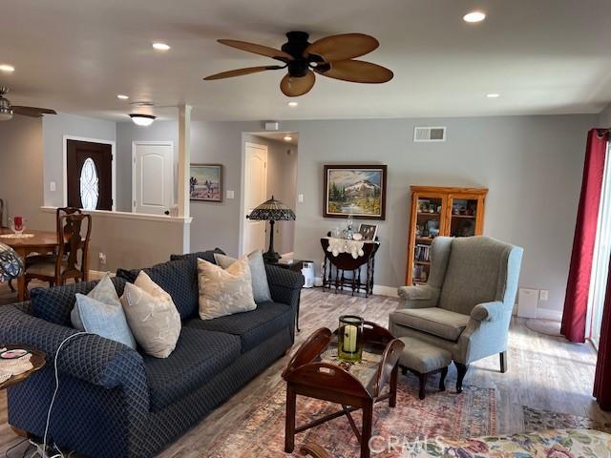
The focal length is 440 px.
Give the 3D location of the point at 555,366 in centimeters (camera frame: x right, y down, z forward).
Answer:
(207, 114, 366)

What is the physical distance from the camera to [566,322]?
441 cm

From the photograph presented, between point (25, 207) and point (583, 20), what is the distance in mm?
7037

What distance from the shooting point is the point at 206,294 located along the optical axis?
10.4ft

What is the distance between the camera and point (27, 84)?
4.45 m

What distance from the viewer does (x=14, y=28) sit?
2799 millimetres

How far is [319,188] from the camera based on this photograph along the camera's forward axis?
6.15 m

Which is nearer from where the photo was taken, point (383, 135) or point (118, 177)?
point (383, 135)

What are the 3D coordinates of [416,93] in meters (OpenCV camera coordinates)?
(1.05, -1.28, 4.20)

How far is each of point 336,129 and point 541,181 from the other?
2591 mm

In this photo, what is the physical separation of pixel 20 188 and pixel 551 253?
7.24 meters

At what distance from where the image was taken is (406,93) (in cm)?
417

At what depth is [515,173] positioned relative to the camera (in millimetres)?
5199

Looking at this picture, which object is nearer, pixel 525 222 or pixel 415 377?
pixel 415 377

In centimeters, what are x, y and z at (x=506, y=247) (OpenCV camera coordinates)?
(155, 14, 341)

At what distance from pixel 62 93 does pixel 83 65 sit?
1.55m

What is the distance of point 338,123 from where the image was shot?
596cm

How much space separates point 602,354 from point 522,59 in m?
2.08

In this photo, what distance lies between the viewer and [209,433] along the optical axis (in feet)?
8.04

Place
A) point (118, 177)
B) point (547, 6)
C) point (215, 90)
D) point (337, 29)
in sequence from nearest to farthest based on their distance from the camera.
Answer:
point (547, 6), point (337, 29), point (215, 90), point (118, 177)

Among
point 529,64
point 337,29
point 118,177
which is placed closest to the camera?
point 337,29

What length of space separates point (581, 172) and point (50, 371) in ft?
17.5
